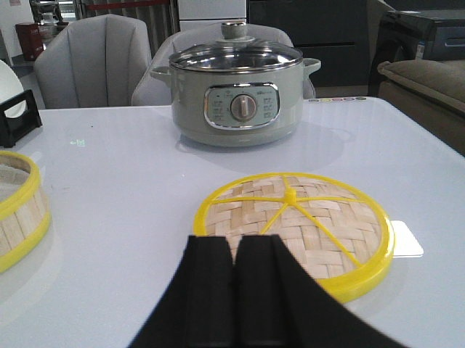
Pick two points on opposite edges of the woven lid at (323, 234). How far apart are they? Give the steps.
True size ~ 21.4 cm
Edge pixels: (216, 190), (389, 261)
Size in pixels = sqrt((389 - 216)**2 + (261 - 190)**2) = 187 px
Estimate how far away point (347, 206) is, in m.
0.40
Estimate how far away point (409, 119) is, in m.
0.73
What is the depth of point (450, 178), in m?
0.51
